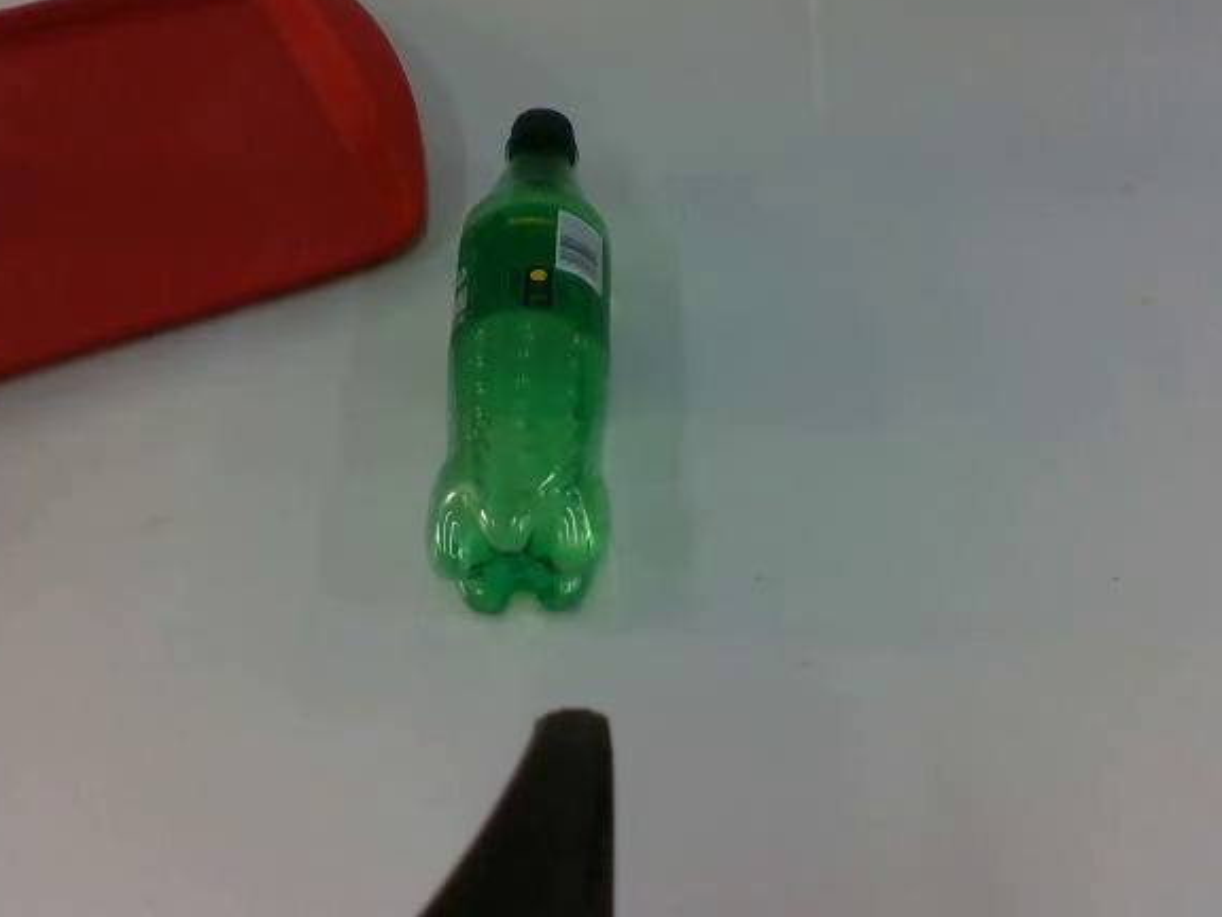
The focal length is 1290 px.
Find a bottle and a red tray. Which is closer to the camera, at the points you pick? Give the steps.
Bottle: at (518, 497), depth: about 42.6 cm
Red tray: at (170, 147), depth: about 62.0 cm
Depths: 42.6 < 62.0
Answer: bottle
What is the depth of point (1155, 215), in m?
0.586
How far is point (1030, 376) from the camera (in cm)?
52.5
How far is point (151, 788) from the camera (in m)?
0.419
